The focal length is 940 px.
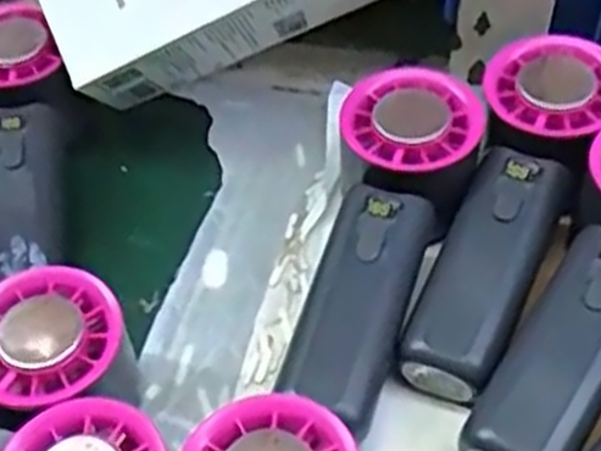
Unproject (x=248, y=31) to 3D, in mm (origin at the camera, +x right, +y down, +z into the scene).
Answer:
(-24, -88, 434)

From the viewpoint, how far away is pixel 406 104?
15.44 inches

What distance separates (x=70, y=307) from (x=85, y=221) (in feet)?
0.299

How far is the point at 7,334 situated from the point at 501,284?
18.1 centimetres

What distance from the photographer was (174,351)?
1.223 feet

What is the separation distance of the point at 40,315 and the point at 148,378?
0.195 ft

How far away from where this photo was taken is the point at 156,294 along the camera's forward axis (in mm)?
393

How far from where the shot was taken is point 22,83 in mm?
419

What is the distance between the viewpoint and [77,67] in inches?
16.43

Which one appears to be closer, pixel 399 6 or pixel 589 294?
pixel 589 294

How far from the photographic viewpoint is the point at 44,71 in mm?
422

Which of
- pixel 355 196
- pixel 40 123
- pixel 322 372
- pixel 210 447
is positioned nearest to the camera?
pixel 210 447

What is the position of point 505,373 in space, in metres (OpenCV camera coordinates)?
(0.073, 0.053, 0.335)

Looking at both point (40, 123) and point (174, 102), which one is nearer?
point (40, 123)

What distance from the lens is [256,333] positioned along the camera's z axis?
380mm

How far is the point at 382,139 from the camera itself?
0.384m

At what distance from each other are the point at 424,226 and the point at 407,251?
15 mm

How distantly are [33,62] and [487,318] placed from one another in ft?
0.750

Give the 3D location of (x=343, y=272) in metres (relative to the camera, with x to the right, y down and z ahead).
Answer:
(0.016, 0.018, 0.356)

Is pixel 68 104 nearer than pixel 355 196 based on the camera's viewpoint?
No

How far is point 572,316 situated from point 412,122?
0.333 ft

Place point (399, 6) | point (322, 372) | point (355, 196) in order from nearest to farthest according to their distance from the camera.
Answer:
1. point (322, 372)
2. point (355, 196)
3. point (399, 6)

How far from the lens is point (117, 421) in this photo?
11.63 inches
